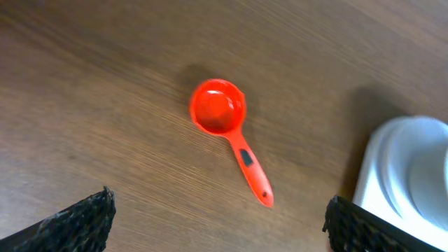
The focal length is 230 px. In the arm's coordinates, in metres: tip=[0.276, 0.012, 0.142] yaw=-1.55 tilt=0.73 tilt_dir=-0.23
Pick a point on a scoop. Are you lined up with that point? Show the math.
Scoop: pixel (218, 102)
Where the gripper would land if it went straight down: (190, 192)
Offset right in the picture ≈ 0.025 m
Offset up in the picture ≈ 0.099 m
Picture right, in the arm's axes = (cos(yaw), sin(yaw)) = (cos(-1.55), sin(-1.55)) = (0.021, -1.000)
Picture up, in the arm's axes = (-sin(yaw), cos(yaw)) = (1.000, 0.021)
Move = offset right * picture right + offset up * picture up = 0.025 * (0.021, -1.000) + 0.099 * (1.000, 0.021) = (0.100, -0.023) m
Goal = tip + move = (0.276, 0.012) + (0.100, -0.023) = (0.376, -0.011) m
Length of the move = sqrt(0.100^2 + (-0.023)^2) = 0.103 m
Lined up (within 0.02 m)? 0.103 >= 0.02, so no
